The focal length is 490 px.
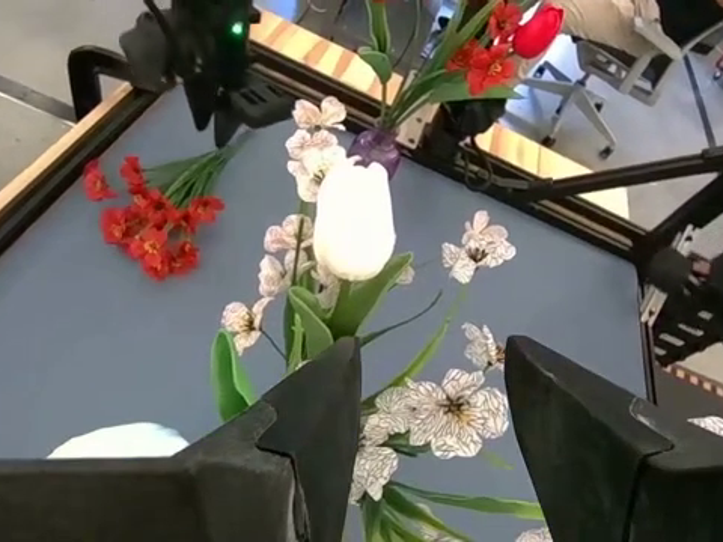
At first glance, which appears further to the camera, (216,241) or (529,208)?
(529,208)

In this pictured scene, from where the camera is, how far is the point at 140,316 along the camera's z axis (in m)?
0.469

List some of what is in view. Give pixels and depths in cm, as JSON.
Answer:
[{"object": "white tulip", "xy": [353, 219], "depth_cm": 18.7}]

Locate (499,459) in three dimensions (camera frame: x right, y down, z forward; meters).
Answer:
(0.144, 0.197, 0.499)

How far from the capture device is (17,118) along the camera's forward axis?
1.559 m

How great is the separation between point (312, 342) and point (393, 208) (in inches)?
17.50

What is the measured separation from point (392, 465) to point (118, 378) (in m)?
0.331

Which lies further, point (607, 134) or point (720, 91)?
point (720, 91)

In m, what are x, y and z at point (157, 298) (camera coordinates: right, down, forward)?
(-0.197, 0.027, 0.484)

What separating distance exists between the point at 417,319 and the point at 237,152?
30.6 cm

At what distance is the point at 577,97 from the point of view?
8.676 feet

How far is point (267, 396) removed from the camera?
0.255ft

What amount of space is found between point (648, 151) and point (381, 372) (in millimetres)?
2980

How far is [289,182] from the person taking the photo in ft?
2.037

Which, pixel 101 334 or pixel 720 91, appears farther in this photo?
pixel 720 91

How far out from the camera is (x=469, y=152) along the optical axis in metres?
0.736

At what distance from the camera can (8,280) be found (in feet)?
1.480

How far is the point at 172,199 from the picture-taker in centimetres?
52.4
